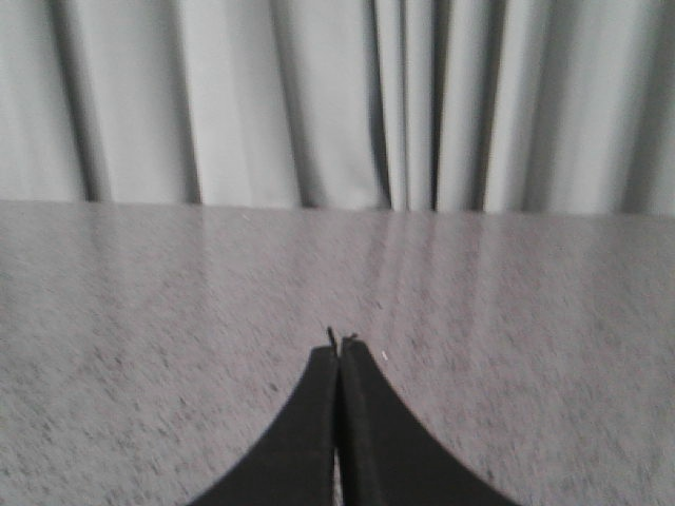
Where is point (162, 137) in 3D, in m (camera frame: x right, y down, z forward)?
(-0.225, -0.132, 0.654)

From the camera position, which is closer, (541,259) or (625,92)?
(541,259)

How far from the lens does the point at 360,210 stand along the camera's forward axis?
2.093 feet

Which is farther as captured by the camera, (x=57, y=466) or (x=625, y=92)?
(x=625, y=92)

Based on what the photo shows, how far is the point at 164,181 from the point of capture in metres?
0.670

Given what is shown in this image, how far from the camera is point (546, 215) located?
1.971 ft

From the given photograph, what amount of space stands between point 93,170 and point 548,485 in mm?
651

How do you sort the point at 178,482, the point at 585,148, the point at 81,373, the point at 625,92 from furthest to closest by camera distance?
the point at 585,148 > the point at 625,92 > the point at 81,373 > the point at 178,482

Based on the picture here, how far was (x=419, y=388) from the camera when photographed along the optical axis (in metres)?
0.301

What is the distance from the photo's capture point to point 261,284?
0.438 meters

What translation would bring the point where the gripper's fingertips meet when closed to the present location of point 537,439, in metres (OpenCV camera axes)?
(0.098, 0.067, 0.144)

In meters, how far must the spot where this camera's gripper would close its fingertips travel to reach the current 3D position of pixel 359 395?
0.030

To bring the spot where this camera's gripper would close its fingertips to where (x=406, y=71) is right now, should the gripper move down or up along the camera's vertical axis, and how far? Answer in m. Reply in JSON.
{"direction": "up", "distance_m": 0.223}

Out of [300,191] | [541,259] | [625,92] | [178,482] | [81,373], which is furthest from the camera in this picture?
[300,191]

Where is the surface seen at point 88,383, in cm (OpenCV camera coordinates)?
(-15.0, 8.3, 30.8)

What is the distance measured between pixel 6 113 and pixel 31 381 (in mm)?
480

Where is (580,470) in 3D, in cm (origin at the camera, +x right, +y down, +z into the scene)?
(11.1, 10.6, 24.2)

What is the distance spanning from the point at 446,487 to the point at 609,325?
351 millimetres

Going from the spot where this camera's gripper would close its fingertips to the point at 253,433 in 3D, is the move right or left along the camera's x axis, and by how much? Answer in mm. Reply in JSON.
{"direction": "left", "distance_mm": 46}

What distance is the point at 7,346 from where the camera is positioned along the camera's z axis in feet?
1.133

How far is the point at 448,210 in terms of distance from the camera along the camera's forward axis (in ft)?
2.062

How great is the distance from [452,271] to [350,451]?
387 millimetres

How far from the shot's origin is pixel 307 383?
94 millimetres

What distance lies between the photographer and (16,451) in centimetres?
25.6

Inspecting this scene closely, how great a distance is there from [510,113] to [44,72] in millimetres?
552

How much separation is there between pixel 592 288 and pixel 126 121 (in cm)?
55.1

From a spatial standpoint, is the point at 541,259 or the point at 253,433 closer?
the point at 253,433
